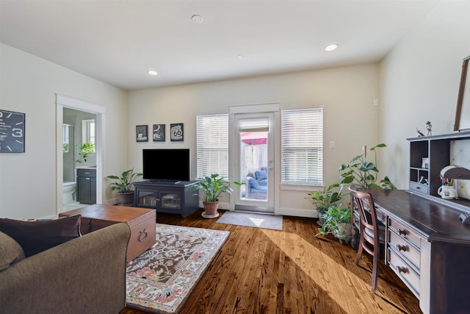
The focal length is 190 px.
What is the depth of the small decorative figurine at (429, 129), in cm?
191.5
